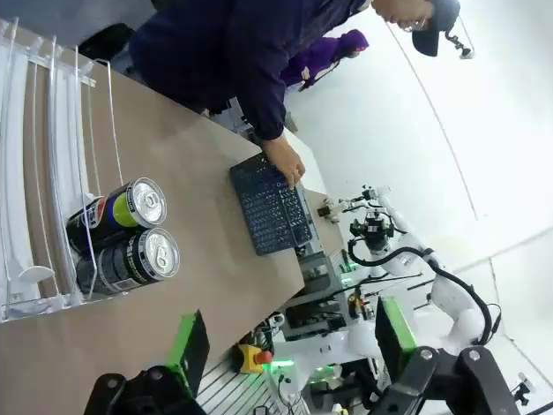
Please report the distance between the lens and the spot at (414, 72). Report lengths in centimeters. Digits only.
396.4
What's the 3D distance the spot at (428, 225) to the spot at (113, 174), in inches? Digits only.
165.9
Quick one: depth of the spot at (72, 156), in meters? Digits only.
0.404
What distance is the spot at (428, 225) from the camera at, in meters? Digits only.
3.986
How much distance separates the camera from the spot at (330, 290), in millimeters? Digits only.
2819
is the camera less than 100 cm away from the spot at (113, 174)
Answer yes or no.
yes
